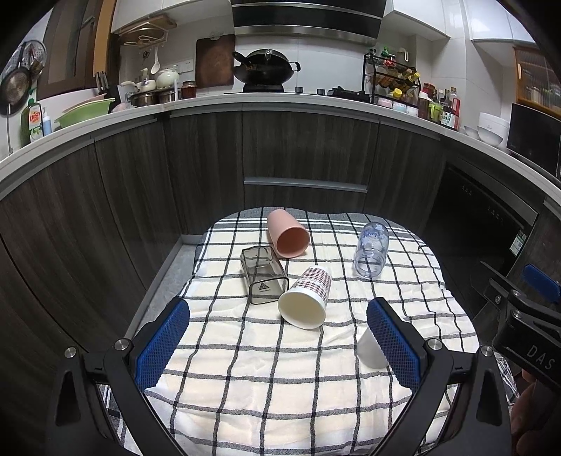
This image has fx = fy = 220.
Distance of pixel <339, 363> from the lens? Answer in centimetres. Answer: Approx. 26.4 cm
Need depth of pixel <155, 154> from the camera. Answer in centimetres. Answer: Approx. 80.2 cm
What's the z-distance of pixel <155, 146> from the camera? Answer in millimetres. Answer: Approx. 781 mm
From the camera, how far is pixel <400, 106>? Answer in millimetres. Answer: Approx. 932 mm
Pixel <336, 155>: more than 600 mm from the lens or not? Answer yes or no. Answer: Yes
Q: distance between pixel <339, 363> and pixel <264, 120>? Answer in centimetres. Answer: Approx. 87.8 cm
